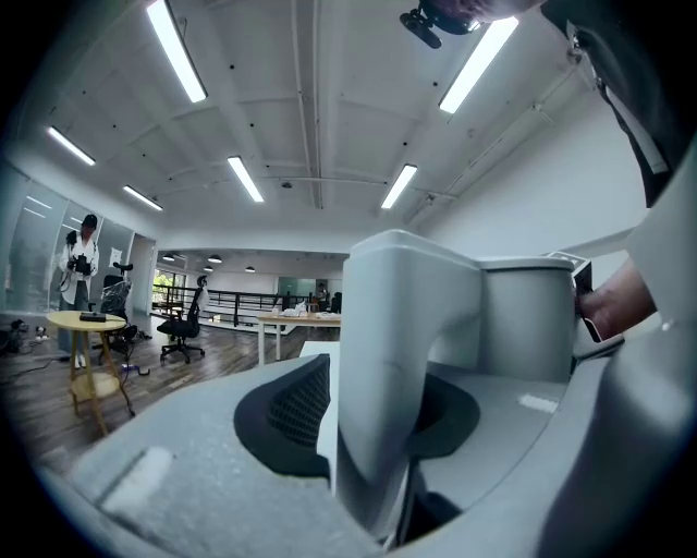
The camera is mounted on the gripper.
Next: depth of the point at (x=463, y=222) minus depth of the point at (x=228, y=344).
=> 0.36 m
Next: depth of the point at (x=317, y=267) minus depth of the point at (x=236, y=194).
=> 1.65 m
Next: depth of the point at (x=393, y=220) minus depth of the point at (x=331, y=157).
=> 1.82 m
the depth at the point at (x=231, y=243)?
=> 3.58 m
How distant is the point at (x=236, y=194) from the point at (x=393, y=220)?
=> 4.02 m
